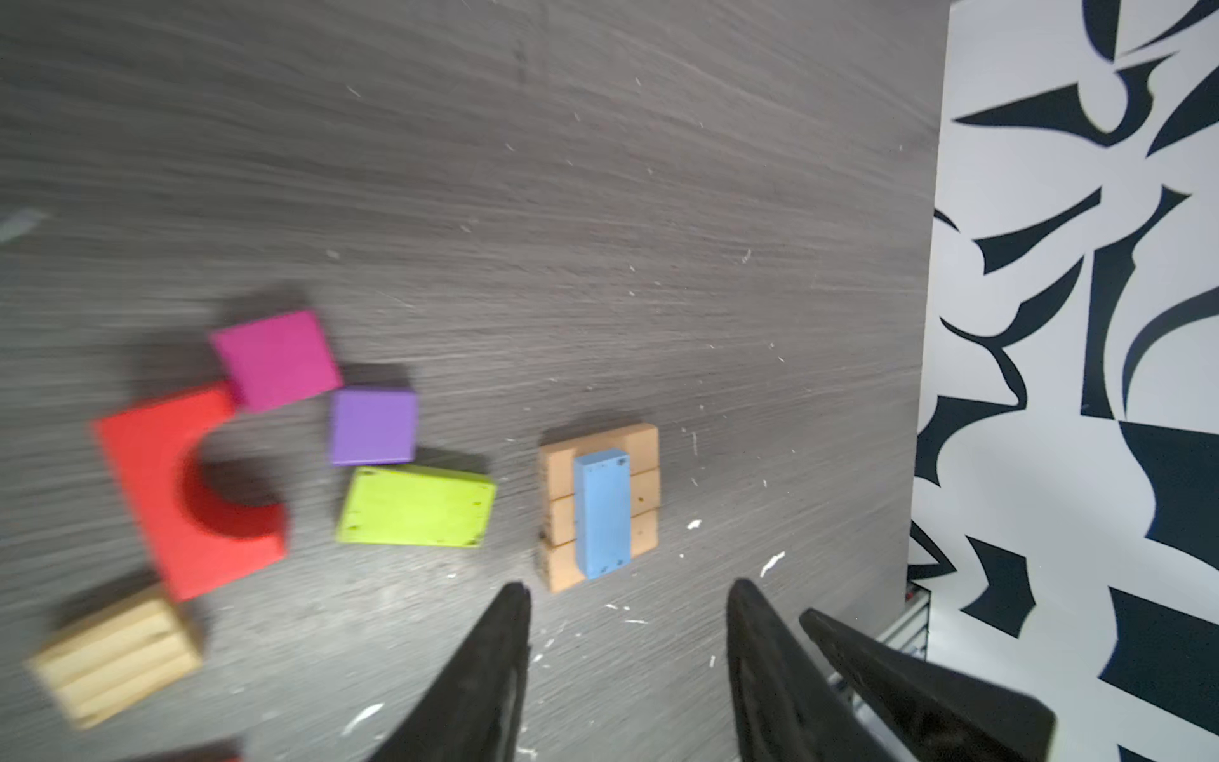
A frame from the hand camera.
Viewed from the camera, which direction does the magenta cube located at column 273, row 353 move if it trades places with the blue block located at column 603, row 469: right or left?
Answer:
right
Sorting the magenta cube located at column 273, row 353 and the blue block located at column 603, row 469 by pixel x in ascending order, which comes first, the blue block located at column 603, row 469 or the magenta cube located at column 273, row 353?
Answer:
the magenta cube
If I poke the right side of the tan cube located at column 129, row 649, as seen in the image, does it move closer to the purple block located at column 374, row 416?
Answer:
no
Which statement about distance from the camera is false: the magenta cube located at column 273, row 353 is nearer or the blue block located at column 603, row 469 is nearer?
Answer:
the blue block is nearer
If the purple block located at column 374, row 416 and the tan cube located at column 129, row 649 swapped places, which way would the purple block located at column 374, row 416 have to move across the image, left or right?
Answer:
left
